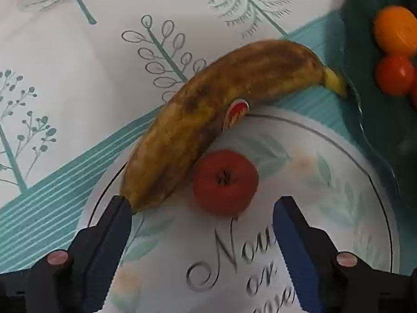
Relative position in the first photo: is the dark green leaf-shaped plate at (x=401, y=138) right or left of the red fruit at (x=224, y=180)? Right.
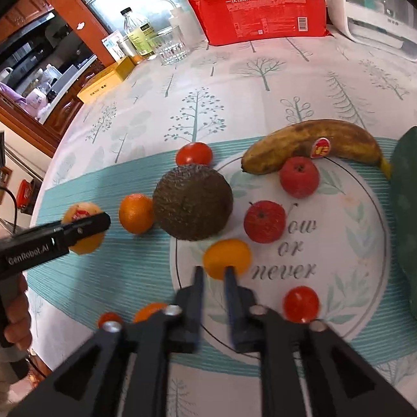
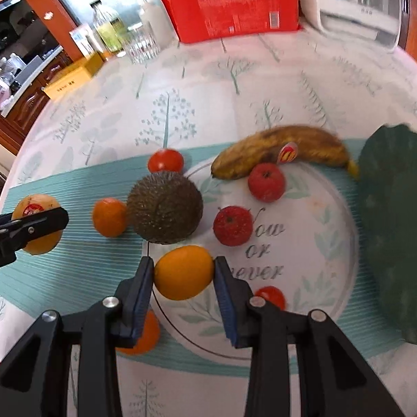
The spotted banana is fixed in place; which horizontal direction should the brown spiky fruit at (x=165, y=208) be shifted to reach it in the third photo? Right.
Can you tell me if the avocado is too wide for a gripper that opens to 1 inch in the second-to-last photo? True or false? True.
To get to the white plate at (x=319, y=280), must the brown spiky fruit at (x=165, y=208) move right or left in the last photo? Right.
